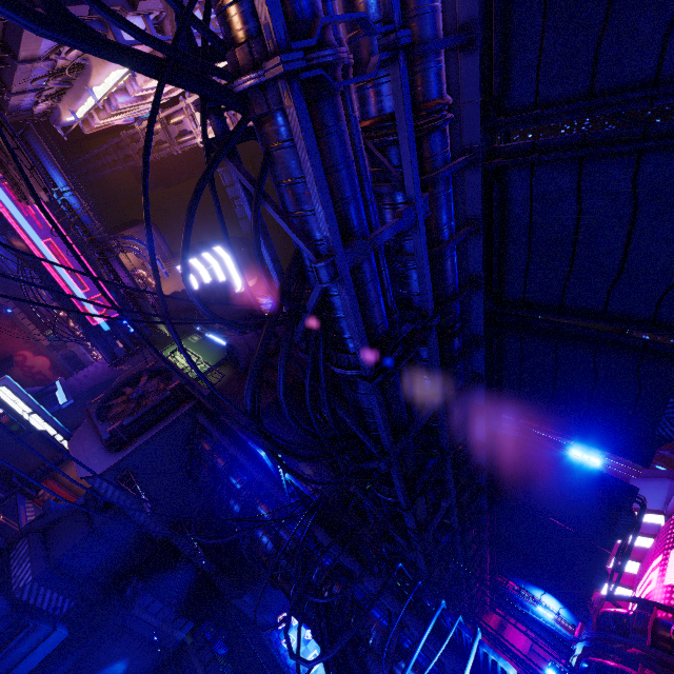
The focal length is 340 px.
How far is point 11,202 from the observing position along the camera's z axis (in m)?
24.4

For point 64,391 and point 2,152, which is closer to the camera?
point 2,152

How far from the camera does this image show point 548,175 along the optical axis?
6941 millimetres

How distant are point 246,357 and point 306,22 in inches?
831

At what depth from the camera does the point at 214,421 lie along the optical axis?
14906 mm

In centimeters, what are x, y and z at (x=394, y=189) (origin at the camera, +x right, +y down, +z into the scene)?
(115, -296, 674)

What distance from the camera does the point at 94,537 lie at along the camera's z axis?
1581cm

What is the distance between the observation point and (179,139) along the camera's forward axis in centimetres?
2655

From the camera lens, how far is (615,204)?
651 cm

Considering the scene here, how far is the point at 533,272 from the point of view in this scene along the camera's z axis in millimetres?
8266

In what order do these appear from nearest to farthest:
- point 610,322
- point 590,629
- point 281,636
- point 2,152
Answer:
point 610,322, point 2,152, point 590,629, point 281,636

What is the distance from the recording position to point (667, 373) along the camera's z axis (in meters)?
7.53

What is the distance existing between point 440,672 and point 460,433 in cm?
595

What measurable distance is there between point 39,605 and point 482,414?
66.1ft

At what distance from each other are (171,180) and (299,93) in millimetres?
72332

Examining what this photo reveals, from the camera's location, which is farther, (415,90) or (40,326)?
(40,326)

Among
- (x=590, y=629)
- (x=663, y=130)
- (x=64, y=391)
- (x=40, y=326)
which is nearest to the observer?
(x=663, y=130)

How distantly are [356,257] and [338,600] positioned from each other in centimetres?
995

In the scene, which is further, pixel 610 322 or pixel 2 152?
pixel 2 152

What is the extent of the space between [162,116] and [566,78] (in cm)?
2844

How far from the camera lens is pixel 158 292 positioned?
173 inches

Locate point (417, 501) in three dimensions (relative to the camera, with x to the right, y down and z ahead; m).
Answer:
(2.48, 5.08, 10.39)

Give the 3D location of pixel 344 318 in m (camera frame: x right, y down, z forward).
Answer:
(0.15, -0.35, 6.39)
